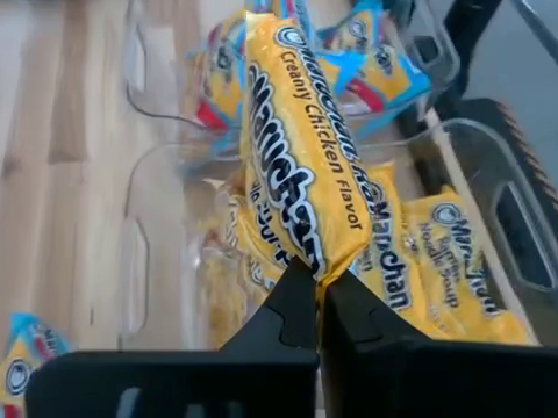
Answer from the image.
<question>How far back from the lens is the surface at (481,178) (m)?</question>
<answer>0.290</answer>
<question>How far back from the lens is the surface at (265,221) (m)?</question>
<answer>0.119</answer>
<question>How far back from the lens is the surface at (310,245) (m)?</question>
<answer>0.098</answer>
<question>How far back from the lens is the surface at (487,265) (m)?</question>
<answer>0.269</answer>
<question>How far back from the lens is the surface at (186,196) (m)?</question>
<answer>0.355</answer>
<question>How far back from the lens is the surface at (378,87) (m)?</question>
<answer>0.353</answer>
